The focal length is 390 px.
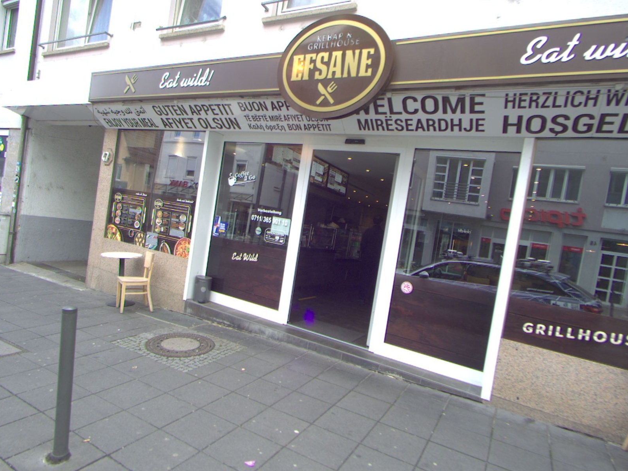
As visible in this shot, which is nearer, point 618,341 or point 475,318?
point 618,341

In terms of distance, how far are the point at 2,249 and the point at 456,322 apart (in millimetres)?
9179

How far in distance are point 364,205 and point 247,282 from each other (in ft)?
33.0

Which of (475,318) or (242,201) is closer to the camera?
(475,318)

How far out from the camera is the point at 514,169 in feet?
19.0

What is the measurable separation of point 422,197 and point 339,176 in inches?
108

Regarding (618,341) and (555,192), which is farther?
(555,192)

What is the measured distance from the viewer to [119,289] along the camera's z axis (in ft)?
18.3

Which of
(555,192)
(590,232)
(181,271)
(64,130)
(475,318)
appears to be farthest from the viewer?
(590,232)

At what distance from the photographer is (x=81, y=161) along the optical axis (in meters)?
9.08

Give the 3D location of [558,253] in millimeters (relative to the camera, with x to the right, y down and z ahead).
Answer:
(7459, 547, 12277)

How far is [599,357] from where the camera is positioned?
342 centimetres

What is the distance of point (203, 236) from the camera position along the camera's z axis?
5793 mm

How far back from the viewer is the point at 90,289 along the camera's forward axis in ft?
21.9

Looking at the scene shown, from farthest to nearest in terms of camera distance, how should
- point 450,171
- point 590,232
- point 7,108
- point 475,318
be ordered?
point 590,232 → point 7,108 → point 450,171 → point 475,318

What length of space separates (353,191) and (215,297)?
19.9 ft

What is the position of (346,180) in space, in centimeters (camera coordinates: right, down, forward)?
(69, -113, 843)

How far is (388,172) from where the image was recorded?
297 inches

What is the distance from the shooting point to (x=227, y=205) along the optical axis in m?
6.07

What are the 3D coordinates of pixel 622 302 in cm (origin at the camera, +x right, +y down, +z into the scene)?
(643, 134, 844)

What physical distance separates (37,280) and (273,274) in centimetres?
500

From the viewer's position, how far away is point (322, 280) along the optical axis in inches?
343

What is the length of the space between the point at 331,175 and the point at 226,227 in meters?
2.81
